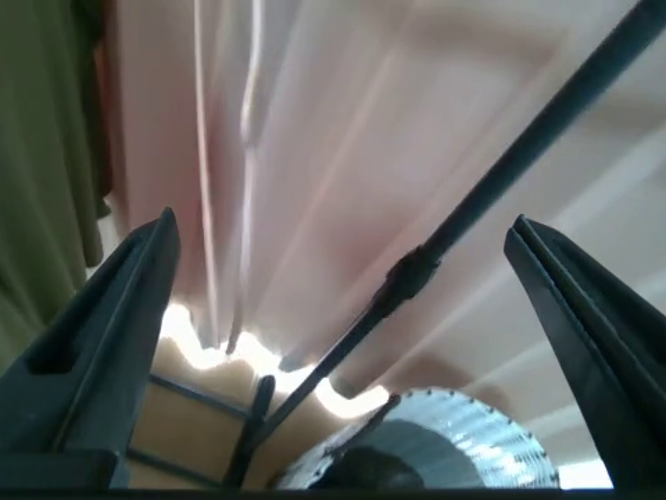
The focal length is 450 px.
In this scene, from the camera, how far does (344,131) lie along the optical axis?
0.501 meters

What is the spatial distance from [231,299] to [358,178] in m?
0.407

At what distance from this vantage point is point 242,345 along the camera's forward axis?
3.267ft

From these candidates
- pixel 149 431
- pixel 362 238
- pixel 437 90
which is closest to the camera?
pixel 437 90

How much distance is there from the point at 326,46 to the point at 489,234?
339 millimetres

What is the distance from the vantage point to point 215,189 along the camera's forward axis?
2.008 ft

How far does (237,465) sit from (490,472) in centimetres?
50.1

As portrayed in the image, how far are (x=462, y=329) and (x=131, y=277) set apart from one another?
787 millimetres

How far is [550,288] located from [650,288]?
2.181 ft

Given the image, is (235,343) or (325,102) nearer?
(325,102)

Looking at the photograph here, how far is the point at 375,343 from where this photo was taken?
90.9cm

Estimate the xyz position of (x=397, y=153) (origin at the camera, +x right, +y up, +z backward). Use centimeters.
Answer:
(7.4, 11.1, -52.0)

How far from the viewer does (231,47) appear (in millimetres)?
441

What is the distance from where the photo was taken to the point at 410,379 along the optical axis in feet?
3.277

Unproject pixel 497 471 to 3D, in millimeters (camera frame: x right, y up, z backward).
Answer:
(294, -396, -809)

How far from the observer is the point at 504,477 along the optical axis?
80.7 cm

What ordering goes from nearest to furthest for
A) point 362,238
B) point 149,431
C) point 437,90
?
point 437,90
point 362,238
point 149,431

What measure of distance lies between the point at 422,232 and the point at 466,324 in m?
0.269

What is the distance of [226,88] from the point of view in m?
0.480

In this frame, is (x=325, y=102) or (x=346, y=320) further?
(x=346, y=320)

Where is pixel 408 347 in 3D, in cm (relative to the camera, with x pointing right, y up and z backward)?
(15.0, -19.5, -90.1)

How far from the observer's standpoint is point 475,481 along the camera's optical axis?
852mm

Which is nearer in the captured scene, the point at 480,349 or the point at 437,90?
the point at 437,90
